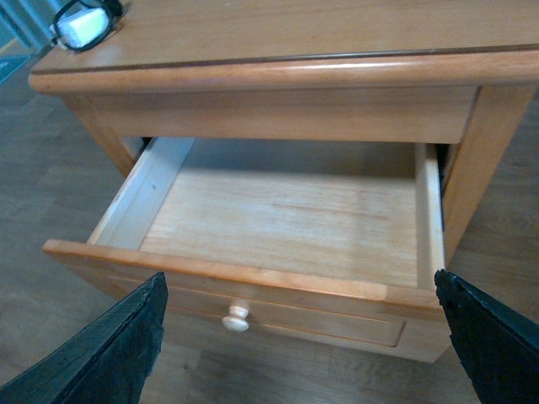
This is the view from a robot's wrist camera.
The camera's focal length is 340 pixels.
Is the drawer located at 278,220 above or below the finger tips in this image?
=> above
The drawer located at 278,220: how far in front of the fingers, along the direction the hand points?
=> 11.1 inches
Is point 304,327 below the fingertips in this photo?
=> yes
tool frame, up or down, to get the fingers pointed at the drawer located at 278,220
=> down
